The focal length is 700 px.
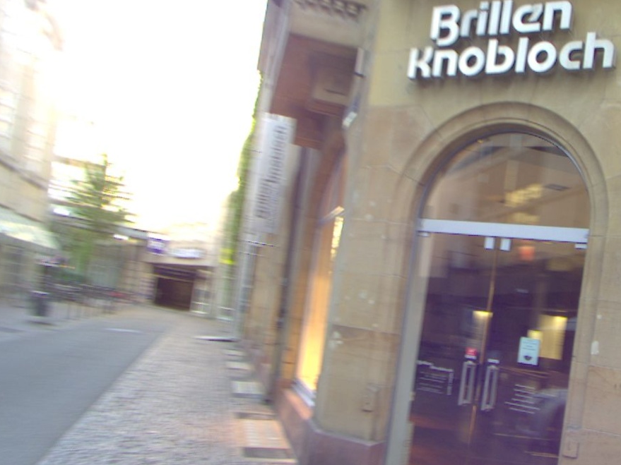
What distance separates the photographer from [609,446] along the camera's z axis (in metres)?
4.41

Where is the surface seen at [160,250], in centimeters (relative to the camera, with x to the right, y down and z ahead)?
(-1076, 139, 5363)

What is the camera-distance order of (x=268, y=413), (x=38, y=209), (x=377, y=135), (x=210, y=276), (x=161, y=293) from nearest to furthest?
(x=377, y=135), (x=268, y=413), (x=38, y=209), (x=210, y=276), (x=161, y=293)

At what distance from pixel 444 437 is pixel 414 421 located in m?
2.93

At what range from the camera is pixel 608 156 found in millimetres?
4770

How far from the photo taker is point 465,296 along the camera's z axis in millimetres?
22468

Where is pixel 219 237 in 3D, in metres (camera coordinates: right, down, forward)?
(-5.58, 0.38, 45.69)

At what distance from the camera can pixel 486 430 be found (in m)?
10.1

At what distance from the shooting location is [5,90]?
3087cm

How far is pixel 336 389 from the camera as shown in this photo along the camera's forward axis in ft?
19.1

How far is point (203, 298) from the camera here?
5074cm

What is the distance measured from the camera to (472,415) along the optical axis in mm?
11687

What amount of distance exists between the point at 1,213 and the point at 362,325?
2771 centimetres

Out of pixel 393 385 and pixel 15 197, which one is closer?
pixel 393 385

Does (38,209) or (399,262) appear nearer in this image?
(399,262)

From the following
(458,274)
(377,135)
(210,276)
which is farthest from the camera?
(210,276)

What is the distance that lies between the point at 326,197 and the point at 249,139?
2714 centimetres

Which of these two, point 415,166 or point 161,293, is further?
point 161,293

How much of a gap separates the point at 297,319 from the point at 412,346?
3819 mm

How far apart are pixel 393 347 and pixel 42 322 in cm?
1921

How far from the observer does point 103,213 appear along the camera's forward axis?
40.7m

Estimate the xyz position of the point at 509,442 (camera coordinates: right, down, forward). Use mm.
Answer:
(2788, 2813, 9271)

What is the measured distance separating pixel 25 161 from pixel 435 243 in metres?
30.9
